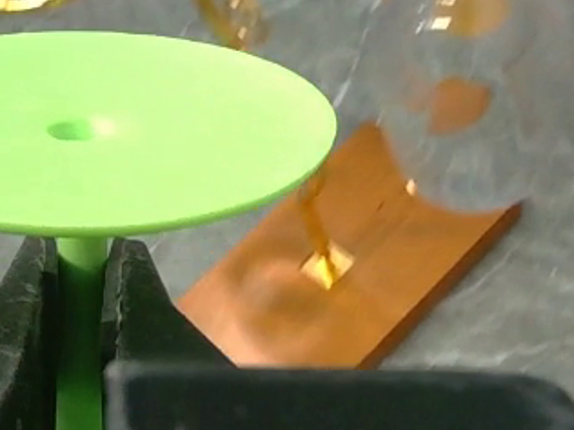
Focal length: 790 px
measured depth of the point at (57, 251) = 12.7cm
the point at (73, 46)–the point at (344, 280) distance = 37.4cm
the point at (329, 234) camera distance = 52.2cm
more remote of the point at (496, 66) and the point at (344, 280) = The point at (344, 280)
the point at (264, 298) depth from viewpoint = 50.5cm
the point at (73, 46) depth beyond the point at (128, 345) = 4.7cm
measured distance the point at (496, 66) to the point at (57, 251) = 18.6cm
